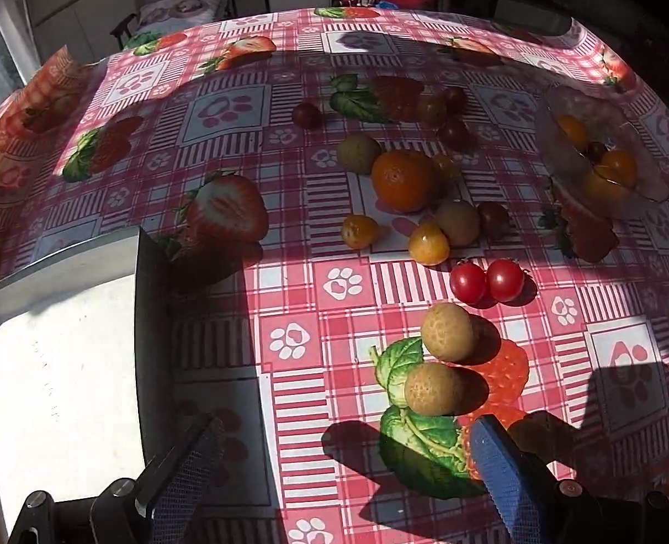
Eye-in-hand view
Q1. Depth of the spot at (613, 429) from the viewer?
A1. about 5.2 inches

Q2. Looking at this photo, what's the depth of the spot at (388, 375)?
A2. about 6.1 inches

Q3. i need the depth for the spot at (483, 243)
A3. about 7.4 inches

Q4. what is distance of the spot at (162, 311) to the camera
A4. about 6.3 inches

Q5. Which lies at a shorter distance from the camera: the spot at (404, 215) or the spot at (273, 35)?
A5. the spot at (404, 215)

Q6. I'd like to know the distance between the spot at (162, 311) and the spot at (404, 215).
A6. about 5.7 inches

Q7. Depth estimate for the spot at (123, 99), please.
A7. about 11.4 inches

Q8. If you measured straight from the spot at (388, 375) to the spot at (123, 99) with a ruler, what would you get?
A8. about 15.0 inches

